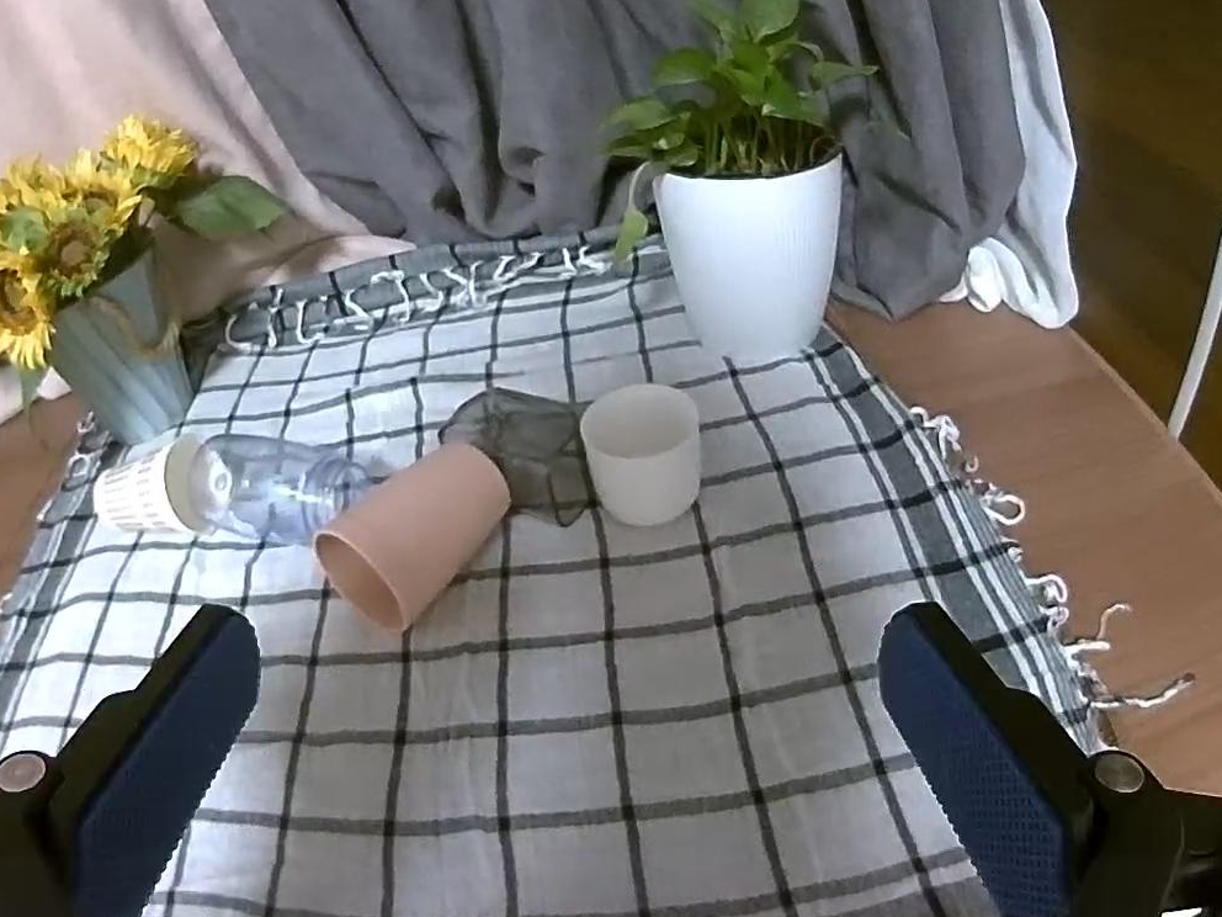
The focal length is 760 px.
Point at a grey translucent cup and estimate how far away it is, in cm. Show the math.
Location: (527, 446)
Edges: (510, 503), (537, 395)
Apparent size = sqrt((537 - 510)^2 + (503 - 395)^2) = 111 px
True size ≈ 6.9 cm
Depth = focal length * true size / apparent size = 760 * 6.9 / 111 = 47.2 cm
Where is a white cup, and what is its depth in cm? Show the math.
Location: (641, 452)
Edges: (637, 383), (647, 526)
Apparent size = sqrt((647 - 637)^2 + (526 - 383)^2) = 143 px
True size ≈ 8.5 cm
Depth = focal length * true size / apparent size = 760 * 8.5 / 143 = 45.2 cm
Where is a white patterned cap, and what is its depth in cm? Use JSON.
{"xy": [147, 488], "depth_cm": 47.0}
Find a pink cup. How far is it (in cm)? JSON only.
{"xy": [413, 529], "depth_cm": 39.8}
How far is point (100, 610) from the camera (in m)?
0.449
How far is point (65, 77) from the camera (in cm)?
55.8
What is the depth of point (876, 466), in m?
0.447
